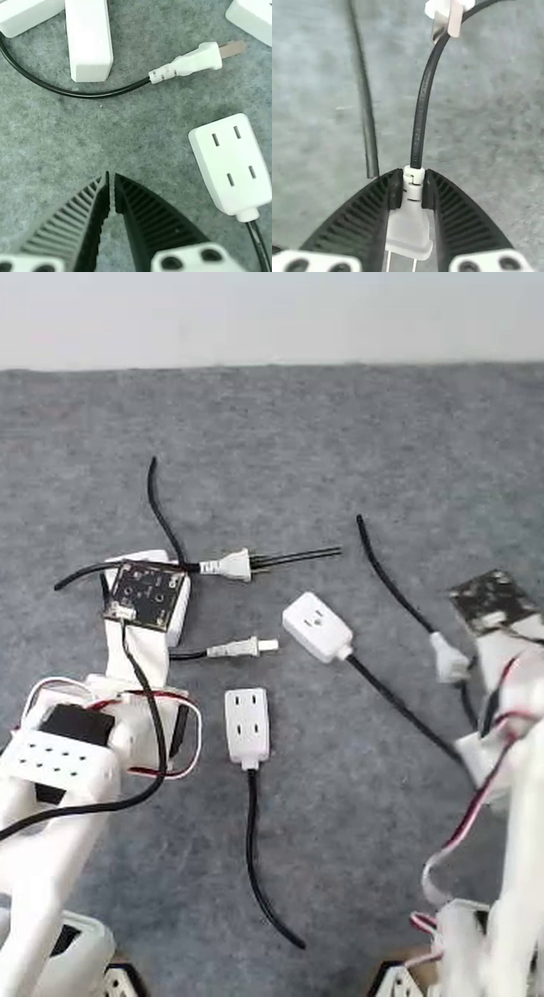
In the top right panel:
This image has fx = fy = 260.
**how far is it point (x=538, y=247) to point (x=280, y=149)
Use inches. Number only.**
8.2

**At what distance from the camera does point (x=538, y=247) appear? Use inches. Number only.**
8.1

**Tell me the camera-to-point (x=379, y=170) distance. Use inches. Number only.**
7.1

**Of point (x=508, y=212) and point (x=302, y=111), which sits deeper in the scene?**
point (x=508, y=212)

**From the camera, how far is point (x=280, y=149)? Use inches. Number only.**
6.8

